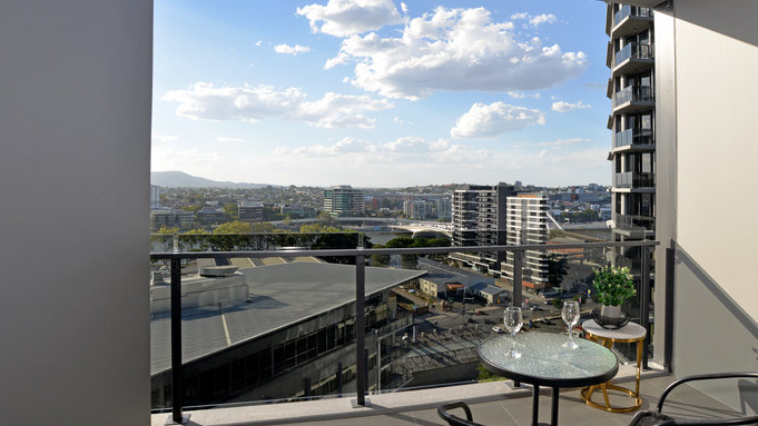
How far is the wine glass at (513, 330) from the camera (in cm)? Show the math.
Edge pixels: (513, 306), (513, 358)
Physical size ≈ 24.3 cm
Size in the image = 358 − 306 = 52 px
Focal length ≈ 440 px
Distance = focal length × physical size ÷ size in the image = 440 × 24.3 ÷ 52 = 205.6 cm
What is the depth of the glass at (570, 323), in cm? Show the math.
Edge pixels: (571, 299), (571, 348)
Physical size ≈ 24.6 cm
Size in the image = 348 − 299 = 49 px
Distance = focal length × physical size ÷ size in the image = 440 × 24.6 ÷ 49 = 220.9 cm
